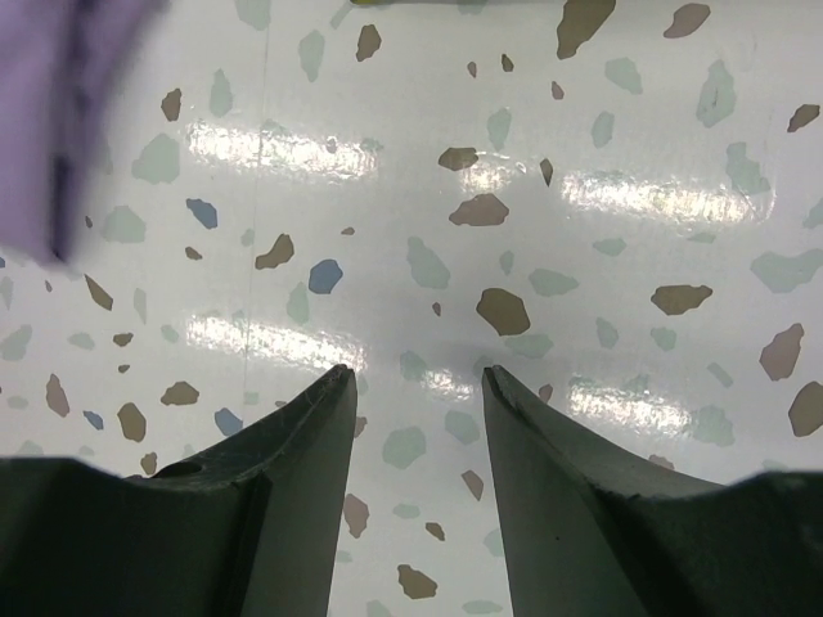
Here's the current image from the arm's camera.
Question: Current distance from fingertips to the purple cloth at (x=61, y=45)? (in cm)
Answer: 19.8 cm.

